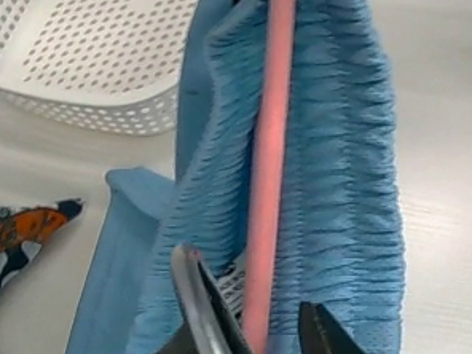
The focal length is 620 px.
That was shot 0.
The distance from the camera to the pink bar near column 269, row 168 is six inches.
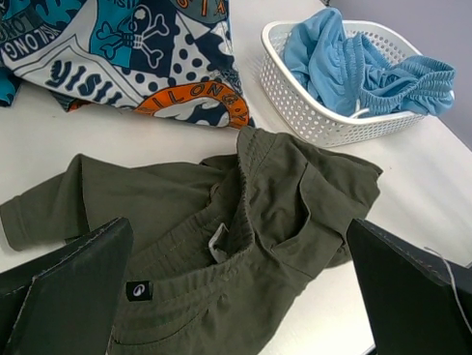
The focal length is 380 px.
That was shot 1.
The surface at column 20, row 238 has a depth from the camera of fourteen inches.
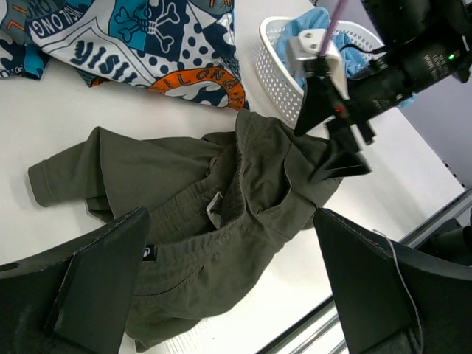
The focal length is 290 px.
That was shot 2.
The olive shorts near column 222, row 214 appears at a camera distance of fourteen inches.
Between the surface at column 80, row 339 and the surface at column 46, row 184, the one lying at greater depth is the surface at column 46, row 184.
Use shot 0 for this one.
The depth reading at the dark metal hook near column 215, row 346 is four inches.
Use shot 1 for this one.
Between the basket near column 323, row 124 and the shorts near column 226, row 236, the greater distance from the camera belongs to the basket.
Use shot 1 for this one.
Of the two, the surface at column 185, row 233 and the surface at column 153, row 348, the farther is the surface at column 185, row 233.
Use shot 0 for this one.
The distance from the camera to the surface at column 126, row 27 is twenty-four inches.
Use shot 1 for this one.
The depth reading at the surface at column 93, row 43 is seventeen inches.
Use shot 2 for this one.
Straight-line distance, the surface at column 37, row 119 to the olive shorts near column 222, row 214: eleven inches.
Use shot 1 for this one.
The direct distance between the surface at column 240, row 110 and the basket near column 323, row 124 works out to five inches.
